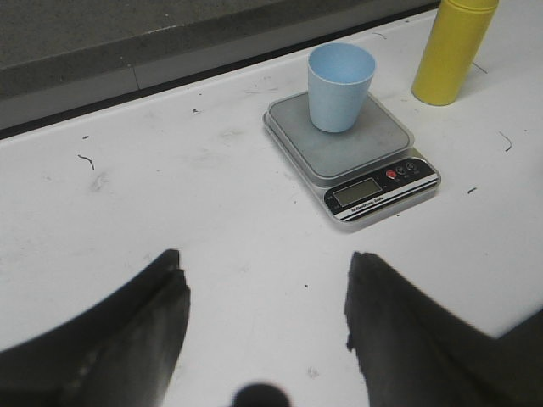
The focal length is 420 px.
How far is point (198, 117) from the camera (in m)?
0.574
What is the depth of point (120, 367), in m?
0.075
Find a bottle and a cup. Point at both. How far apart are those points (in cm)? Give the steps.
Bottle: at (462, 20), depth ≈ 49.7 cm
Cup: at (342, 68), depth ≈ 49.3 cm
Offset in the image plane ≈ 15.4 cm
Depth offset = 49.7 - 49.3 = 0.4 cm
Total distance = √(offset in the image plane² + depth offset²) = √(15.4² + 0.4²) = 15.4 cm
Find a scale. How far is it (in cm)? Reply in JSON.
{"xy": [365, 171], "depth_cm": 48.2}
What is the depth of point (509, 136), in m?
0.558
